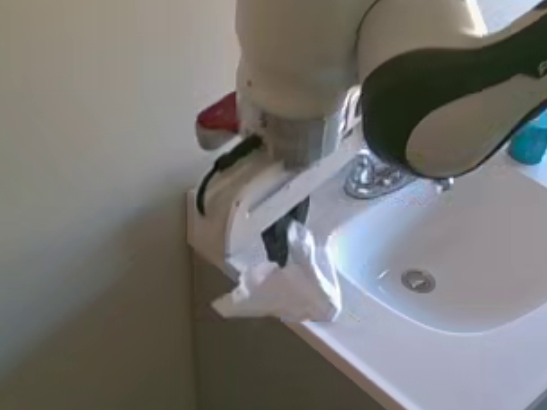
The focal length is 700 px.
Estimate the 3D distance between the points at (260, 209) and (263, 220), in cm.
1.8
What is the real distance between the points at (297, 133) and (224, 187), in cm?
7.1
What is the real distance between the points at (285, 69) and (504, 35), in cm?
15.5
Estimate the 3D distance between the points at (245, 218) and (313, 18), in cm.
18.0
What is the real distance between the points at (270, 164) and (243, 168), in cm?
2.3
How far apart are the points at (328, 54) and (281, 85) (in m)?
0.043
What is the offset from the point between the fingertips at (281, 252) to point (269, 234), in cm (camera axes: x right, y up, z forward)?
-0.8, 1.5, -3.9
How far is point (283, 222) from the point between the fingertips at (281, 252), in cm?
7.1
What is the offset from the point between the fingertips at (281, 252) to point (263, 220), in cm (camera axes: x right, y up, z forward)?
-0.1, 2.1, -11.7
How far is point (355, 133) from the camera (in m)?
0.660
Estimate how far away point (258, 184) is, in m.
0.564
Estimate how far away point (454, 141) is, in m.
0.450
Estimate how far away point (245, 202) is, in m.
0.566
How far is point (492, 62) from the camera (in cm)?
42.7
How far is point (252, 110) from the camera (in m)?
0.537
